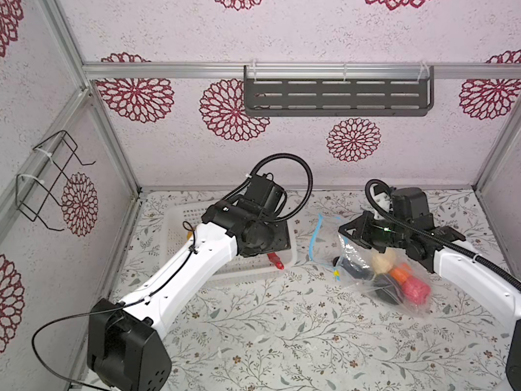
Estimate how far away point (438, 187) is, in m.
1.267
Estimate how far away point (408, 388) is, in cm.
83.3
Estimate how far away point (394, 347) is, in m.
0.895
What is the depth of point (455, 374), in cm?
85.5
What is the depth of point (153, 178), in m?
1.240
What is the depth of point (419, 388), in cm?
83.3
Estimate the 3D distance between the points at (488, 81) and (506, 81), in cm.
4.7
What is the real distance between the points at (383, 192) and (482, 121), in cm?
53.1
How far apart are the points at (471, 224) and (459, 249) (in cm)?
62.1
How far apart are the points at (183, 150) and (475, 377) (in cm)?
102.1
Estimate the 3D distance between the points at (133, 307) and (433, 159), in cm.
105.5
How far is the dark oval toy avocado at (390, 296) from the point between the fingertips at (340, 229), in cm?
20.4
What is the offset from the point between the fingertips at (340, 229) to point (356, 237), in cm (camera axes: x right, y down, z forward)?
1.9, 1.6, -10.3
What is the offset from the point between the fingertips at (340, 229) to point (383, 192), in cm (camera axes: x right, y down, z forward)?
8.5, -8.2, -6.6
